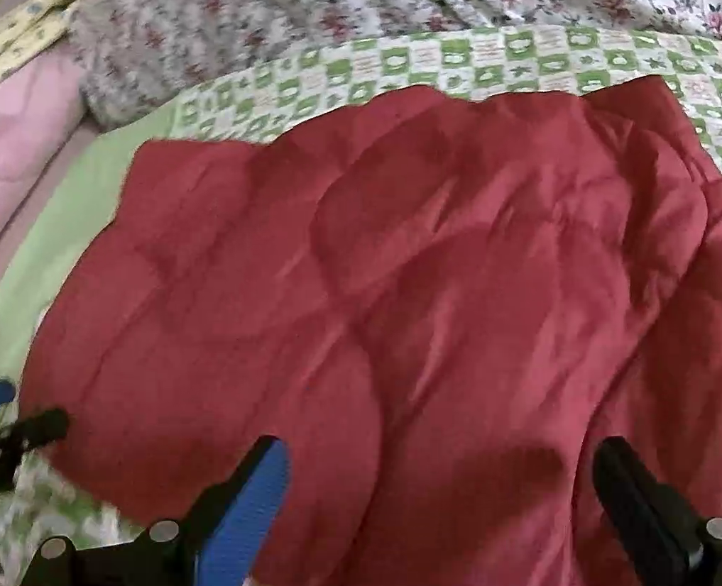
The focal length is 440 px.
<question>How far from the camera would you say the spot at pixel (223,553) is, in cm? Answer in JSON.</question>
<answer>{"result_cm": 7.2}</answer>
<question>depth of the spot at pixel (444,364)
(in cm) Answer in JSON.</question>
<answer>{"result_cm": 13.9}</answer>
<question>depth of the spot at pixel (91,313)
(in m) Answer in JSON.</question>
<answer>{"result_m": 0.266}</answer>
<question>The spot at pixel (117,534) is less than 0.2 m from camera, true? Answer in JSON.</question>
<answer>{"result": false}</answer>
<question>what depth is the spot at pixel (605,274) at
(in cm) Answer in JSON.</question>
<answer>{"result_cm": 14.9}</answer>
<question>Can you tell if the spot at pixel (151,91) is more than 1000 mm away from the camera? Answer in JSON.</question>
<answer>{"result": false}</answer>
